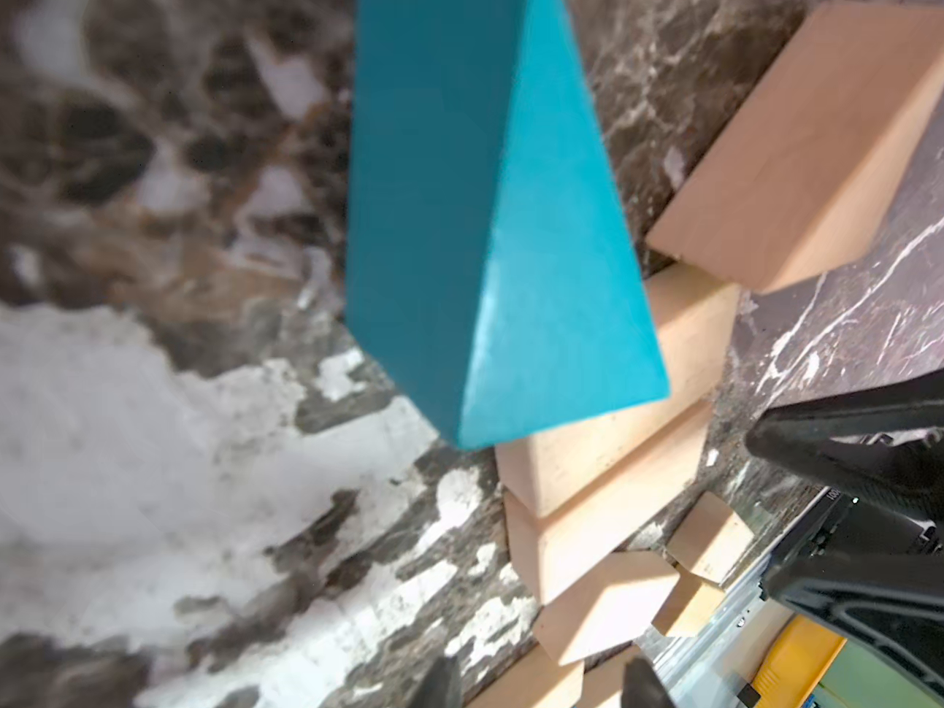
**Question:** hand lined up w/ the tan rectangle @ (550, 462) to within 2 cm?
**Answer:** No.

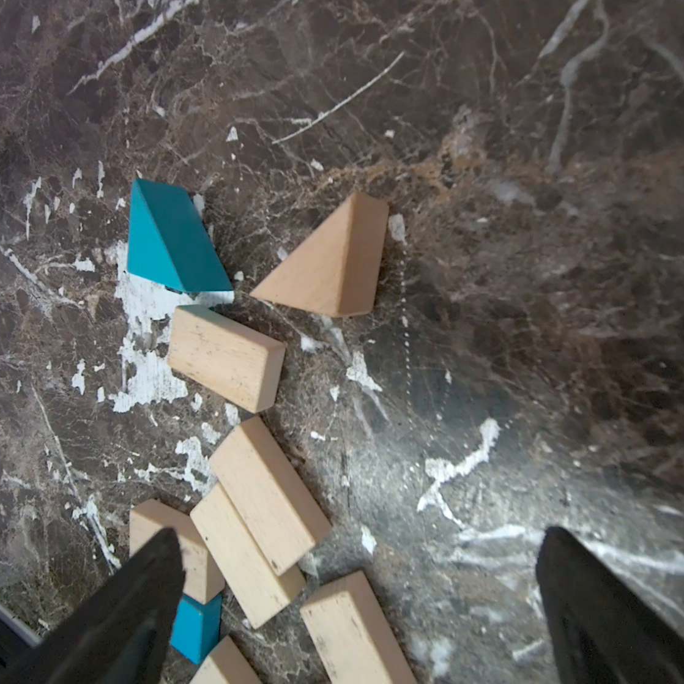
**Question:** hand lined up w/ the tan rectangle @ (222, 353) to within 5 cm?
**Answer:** No.

